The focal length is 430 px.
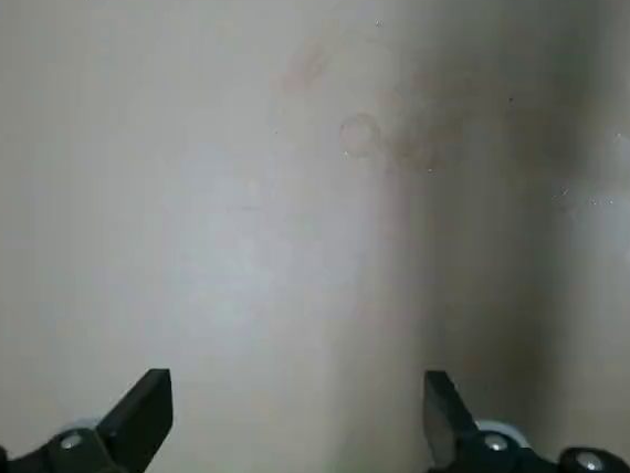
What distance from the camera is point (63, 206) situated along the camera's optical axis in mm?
592

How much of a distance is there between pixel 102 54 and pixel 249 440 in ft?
1.910

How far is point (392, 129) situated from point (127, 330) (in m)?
0.470

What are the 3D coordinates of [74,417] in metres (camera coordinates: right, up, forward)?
(-0.370, -0.279, 0.662)

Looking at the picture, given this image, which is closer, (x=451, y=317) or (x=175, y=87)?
(x=175, y=87)

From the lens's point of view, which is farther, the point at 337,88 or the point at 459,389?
the point at 459,389

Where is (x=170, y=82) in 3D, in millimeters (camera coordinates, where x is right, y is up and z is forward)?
(-185, 198, 551)

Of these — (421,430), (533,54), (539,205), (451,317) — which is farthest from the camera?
(421,430)

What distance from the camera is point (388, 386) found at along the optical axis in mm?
629

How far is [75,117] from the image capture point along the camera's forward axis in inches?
22.26

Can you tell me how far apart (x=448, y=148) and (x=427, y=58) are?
11.6 centimetres

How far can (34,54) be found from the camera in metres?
0.550

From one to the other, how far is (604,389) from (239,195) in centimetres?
59.8

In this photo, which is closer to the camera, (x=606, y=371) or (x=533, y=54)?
(x=533, y=54)

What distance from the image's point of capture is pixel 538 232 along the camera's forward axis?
1.877 feet

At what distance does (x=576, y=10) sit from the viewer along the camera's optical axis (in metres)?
0.512

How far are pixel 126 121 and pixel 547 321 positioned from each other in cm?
63.8

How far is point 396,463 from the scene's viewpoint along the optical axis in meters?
0.656

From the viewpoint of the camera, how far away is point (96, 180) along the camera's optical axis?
1.911 ft

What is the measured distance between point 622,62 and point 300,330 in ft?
1.789

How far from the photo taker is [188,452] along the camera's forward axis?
66.7 centimetres

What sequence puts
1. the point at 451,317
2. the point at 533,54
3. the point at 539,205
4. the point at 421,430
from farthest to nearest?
the point at 421,430 → the point at 451,317 → the point at 539,205 → the point at 533,54

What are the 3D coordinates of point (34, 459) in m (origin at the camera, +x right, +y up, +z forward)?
(-0.065, -0.052, 0.100)
